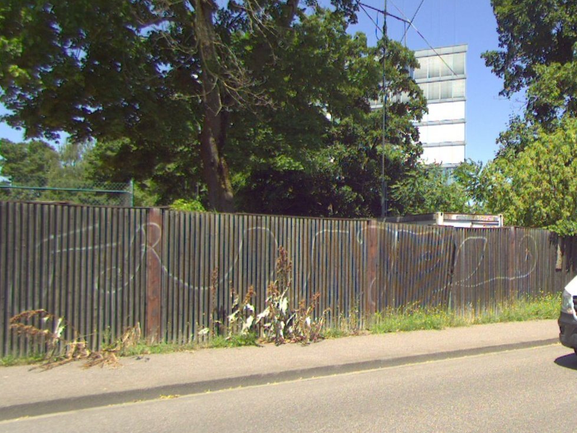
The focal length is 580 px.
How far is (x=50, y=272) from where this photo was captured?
870 cm

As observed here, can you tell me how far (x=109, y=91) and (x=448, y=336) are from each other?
34.6 feet

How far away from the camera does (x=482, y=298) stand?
12319 mm

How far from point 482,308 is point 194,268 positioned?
20.8 ft

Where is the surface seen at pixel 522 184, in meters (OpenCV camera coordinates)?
(8.53, -1.15, 20.22)

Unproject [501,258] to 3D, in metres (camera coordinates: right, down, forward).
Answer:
(4.86, 0.92, 12.66)

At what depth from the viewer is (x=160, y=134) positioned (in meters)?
16.9

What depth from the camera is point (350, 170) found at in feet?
103

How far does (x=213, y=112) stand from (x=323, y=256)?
9704mm

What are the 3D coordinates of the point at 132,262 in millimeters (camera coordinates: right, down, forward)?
(-2251, 672, 9139)

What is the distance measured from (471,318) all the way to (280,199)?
68.0ft

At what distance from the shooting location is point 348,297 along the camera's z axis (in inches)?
423

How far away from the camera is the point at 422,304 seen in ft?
37.2

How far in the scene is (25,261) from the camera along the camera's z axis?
8.57 m

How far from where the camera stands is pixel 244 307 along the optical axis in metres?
9.82

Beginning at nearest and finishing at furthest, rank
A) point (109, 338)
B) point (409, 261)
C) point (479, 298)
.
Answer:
point (109, 338)
point (409, 261)
point (479, 298)

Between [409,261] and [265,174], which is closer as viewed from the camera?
[409,261]

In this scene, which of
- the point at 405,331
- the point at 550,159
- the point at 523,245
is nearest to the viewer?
the point at 405,331

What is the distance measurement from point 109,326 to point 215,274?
172 cm

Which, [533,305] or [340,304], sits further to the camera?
[533,305]

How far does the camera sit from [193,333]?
944 centimetres

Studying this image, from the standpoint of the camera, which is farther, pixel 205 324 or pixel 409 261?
pixel 409 261

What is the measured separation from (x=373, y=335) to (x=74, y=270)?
464cm
